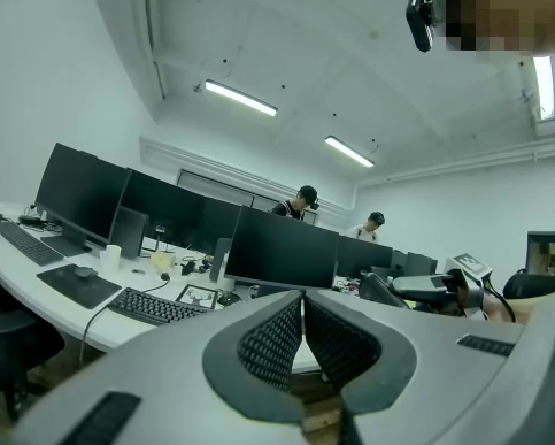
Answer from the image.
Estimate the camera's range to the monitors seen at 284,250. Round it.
about 3 feet
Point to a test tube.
I can't find the test tube in this picture.
